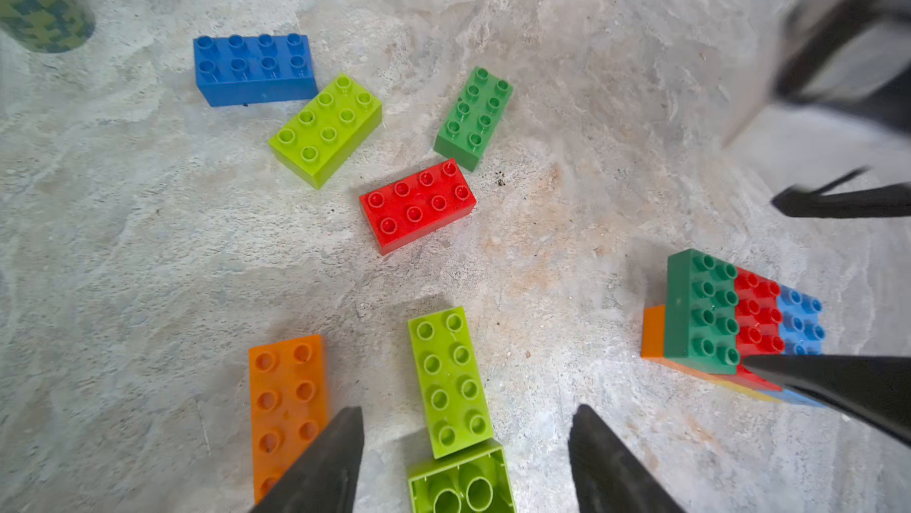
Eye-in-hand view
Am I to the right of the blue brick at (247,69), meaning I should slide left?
yes
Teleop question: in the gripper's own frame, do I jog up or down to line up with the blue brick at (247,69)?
up
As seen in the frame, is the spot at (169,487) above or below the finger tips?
below
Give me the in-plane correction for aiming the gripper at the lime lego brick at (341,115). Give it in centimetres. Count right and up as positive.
(-7.4, 5.2)
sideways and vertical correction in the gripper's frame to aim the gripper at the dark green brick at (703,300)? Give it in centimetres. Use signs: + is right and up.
(14.1, -4.0)
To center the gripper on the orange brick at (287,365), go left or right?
left
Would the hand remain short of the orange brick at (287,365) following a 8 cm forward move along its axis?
no
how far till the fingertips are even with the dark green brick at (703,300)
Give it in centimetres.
9.8
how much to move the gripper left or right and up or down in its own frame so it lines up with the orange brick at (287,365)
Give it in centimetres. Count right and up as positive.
(-8.4, -3.7)
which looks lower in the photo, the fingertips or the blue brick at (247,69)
the fingertips
